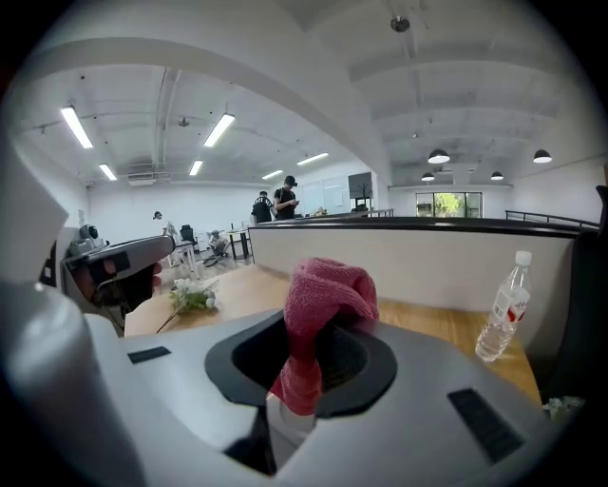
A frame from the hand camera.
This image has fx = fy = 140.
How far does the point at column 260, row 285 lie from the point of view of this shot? 2.1 feet
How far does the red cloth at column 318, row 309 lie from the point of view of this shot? 0.3 feet
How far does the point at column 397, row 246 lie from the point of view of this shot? 1.3 feet
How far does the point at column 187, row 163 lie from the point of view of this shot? 12.6 feet
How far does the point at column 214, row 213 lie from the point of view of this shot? 16.5 feet
